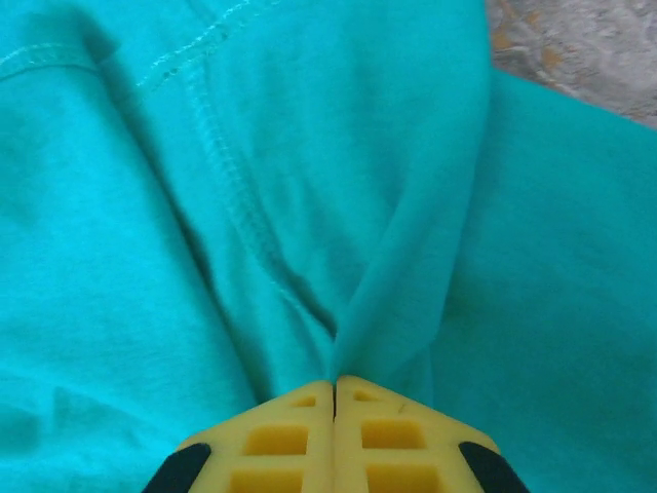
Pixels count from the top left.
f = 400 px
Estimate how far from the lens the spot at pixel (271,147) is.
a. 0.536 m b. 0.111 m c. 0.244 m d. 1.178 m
b. 0.111 m

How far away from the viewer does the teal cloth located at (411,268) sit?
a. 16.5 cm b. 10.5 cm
b. 10.5 cm

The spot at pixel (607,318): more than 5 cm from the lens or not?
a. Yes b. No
a. Yes

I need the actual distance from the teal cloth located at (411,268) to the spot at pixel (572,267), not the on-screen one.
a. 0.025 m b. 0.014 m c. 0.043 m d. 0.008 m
c. 0.043 m

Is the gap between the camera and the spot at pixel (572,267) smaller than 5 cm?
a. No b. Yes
a. No

